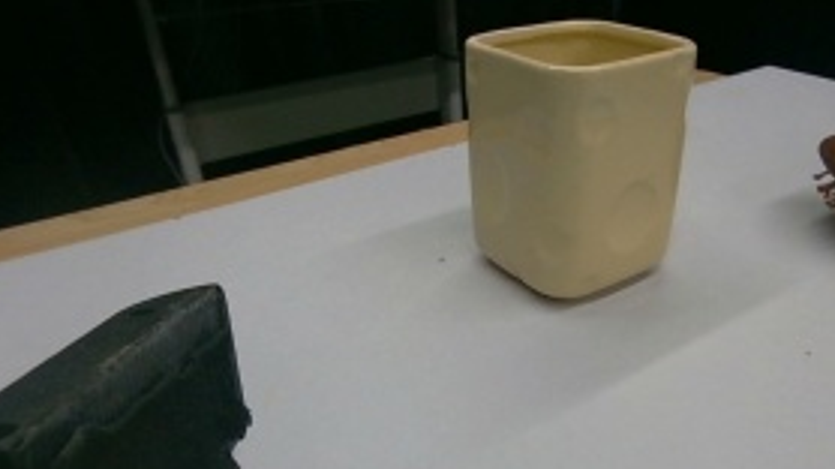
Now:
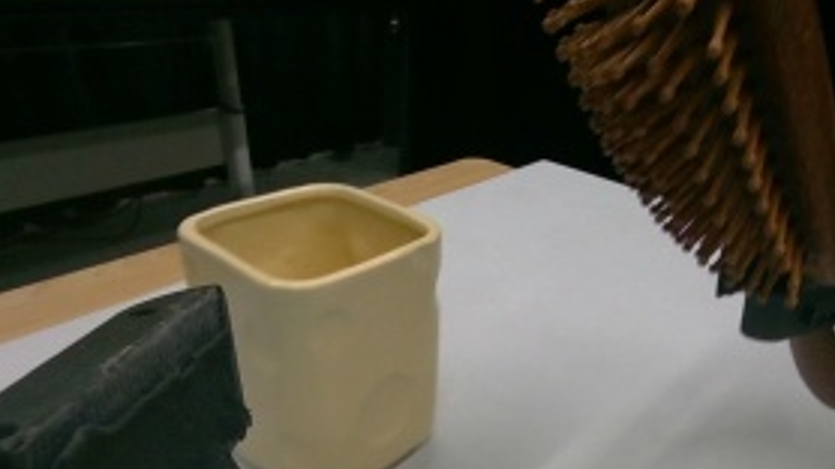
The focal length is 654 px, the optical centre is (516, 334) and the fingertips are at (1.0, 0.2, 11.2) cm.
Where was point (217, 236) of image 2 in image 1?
[500, 47]
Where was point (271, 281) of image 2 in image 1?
[550, 66]
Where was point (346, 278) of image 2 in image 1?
[616, 68]
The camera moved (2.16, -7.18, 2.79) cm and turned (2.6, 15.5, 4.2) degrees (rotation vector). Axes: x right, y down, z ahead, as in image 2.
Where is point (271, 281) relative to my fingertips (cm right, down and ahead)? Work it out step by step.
Same point in image 1: (550, 66)
Lens distortion: small
Corrected for the turn = (550, 66) rotated by (-2.6, -15.5, -4.2) degrees = (353, 98)
Disparity in y = 98 − 281 = -183 px
Pixels from centre = 98 − 334 = -236 px
Depth = (focal length × move down − pixels from centre × move ahead) / disparity = (654 × (-7.18) − (-236) × 2.79) / (-183) = (-4695.72 − (-658.44)) / (-183) = -4037.28 / (-183) = 22.1 cm
Right of the camera = (x − centre x) × depth / focal length = (271 − 516) × 22.1 / 654 = -8.3 cm
Down from the camera = (y − centre y) × depth / focal length = (281 − 334) × 22.1 / 654 = -1.8 cm
From the fingertips = (right, down, depth) − fingertips = (-8.3, -1.8, 22.1) − (1.0, 0.2, 11.2) = (-9.3, -2.0, 10.9) cm
If I closed now, would that point be between the fingertips? no
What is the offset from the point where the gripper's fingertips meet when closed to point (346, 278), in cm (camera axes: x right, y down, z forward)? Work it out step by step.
Same point in image 1: (616, 68)
Lens distortion: small
Corrected for the turn = (616, 68) rotated by (-2.6, -15.5, -4.2) degrees = (419, 102)
Disparity in y = 102 − 278 = -176 px
Pixels from centre = 102 − 334 = -232 px
Depth = (focal length × move down − pixels from centre × move ahead) / disparity = (654 × (-7.18) − (-232) × 2.79) / (-176) = (-4695.72 − (-647.28)) / (-176) = -4048.44 / (-176) = 23.0 cm
Right of the camera = (x − centre x) × depth / focal length = (346 − 516) × 23.0 / 654 = -6.0 cm
Down from the camera = (y − centre y) × depth / focal length = (278 − 334) × 23.0 / 654 = -2.0 cm
From the fingertips = (right, down, depth) − fingertips = (-6.0, -2.0, 23.0) − (1.0, 0.2, 11.2) = (-7.0, -2.2, 11.8) cm
If I closed now, would that point be between the fingertips? no
